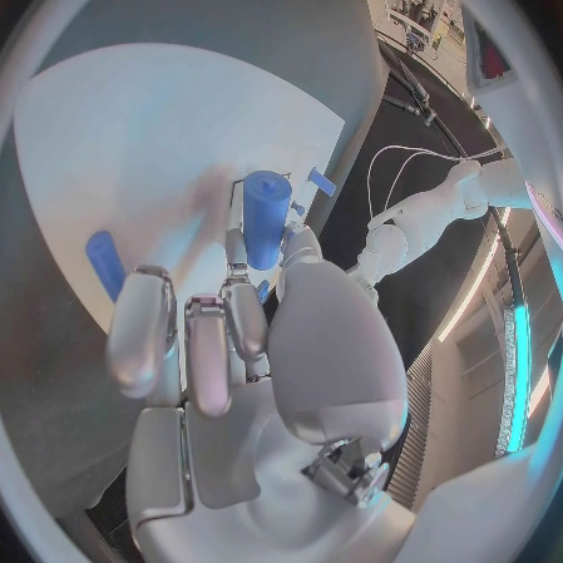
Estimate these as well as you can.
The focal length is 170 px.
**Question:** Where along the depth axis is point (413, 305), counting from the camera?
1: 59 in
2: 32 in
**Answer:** 2: 32 in

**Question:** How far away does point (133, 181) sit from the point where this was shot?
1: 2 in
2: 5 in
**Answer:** 1: 2 in

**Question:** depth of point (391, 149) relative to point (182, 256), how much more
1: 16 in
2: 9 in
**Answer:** 1: 16 in

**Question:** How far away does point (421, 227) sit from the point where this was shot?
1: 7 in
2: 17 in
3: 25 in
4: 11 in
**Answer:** 4: 11 in

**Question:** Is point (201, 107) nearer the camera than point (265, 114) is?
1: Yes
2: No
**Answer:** 1: Yes

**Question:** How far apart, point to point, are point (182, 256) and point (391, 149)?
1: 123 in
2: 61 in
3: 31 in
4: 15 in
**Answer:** 3: 31 in

